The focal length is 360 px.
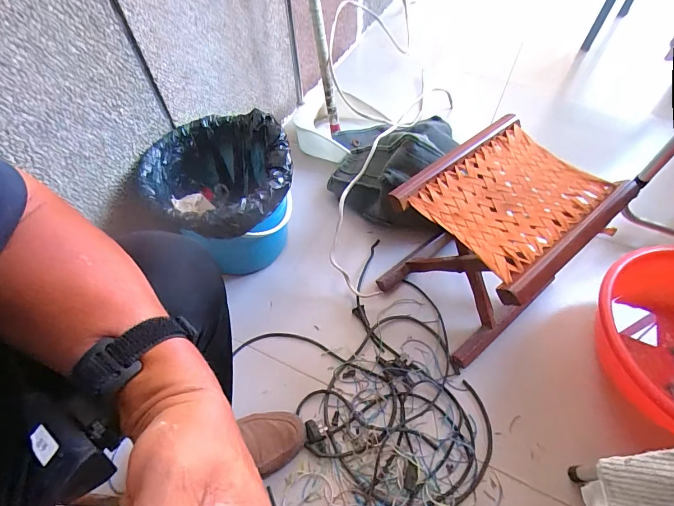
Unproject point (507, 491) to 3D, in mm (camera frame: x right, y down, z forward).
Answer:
(280, 391, 596)

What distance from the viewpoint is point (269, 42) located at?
1015mm

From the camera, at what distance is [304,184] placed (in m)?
1.008

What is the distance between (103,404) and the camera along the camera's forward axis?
0.762 ft

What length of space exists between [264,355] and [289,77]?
2.796 feet

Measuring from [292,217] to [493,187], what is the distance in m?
0.496

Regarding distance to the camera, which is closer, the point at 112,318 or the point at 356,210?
the point at 112,318

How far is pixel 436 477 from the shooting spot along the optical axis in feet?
1.993

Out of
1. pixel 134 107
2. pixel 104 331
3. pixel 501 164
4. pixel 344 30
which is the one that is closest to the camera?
pixel 104 331

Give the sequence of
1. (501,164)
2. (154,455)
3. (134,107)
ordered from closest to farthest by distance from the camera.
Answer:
(154,455), (501,164), (134,107)

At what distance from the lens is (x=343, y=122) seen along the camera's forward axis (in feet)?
3.649

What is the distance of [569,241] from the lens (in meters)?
0.510

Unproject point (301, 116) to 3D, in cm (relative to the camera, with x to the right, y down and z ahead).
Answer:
(-10.6, -41.1, 109.5)

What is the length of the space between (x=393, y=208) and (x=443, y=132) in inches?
13.28

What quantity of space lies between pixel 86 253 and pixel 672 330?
3.201 ft

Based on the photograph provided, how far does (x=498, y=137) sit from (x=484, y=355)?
0.407 meters

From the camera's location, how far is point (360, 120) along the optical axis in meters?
1.079

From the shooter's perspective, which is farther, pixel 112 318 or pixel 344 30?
pixel 344 30

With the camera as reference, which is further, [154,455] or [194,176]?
[194,176]

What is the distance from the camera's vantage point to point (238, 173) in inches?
33.67

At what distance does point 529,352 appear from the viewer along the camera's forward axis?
2.271 feet

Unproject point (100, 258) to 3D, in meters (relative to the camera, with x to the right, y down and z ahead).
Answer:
(-0.173, 0.004, 0.266)

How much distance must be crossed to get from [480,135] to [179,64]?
62.3 cm
